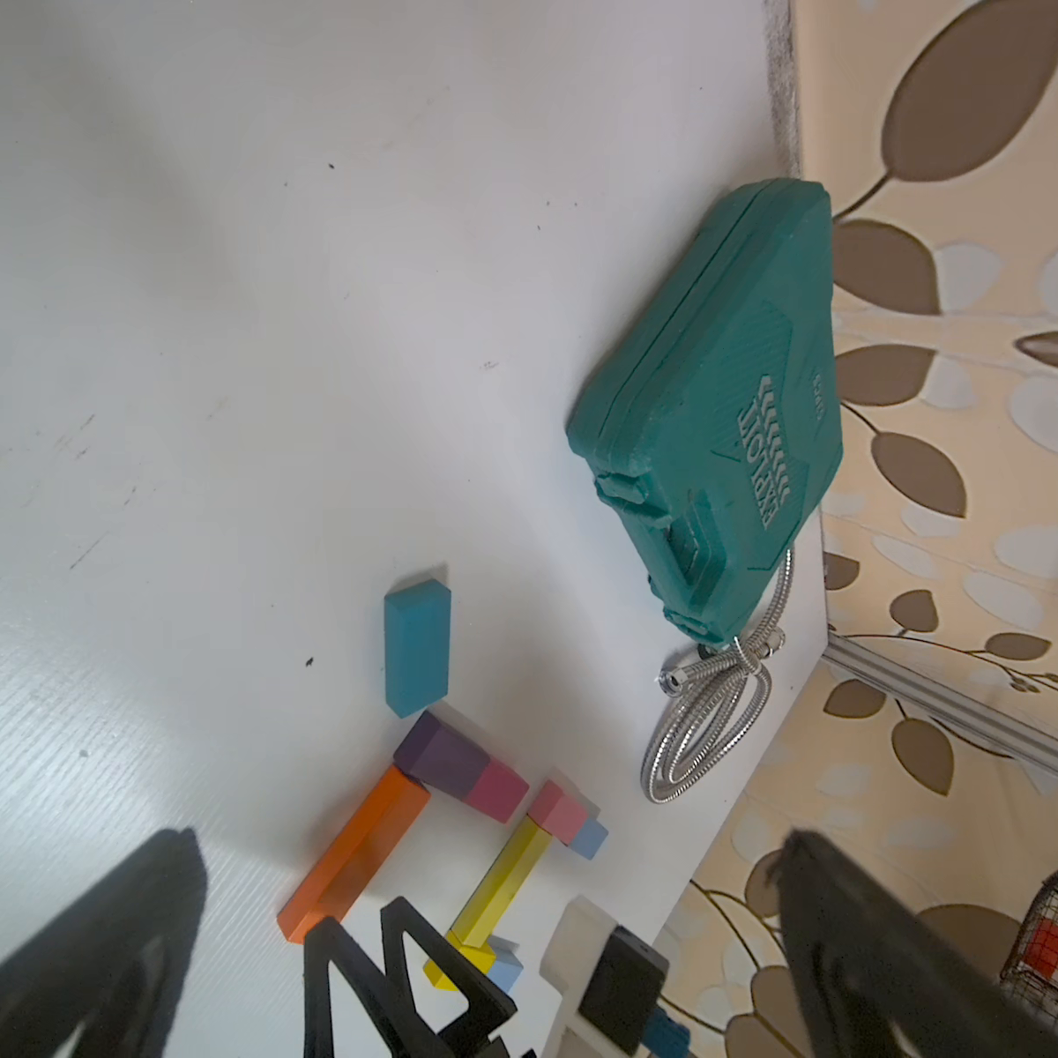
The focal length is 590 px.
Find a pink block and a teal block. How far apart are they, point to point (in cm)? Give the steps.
Pink block: at (501, 787), depth ≈ 36.8 cm
Teal block: at (418, 607), depth ≈ 27.4 cm
Gap across the image ≈ 12.4 cm
Depth gap = 36.8 − 27.4 = 9.4 cm
Distance = √(gap across the image² + depth gap²) = √(12.4² + 9.4²) = 15.6 cm
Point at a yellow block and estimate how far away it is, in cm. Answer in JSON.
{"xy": [524, 846], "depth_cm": 42.2}
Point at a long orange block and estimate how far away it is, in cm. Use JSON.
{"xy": [395, 802], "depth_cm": 31.0}
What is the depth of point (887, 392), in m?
0.52
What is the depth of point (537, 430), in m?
0.31
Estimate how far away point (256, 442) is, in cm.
21.1
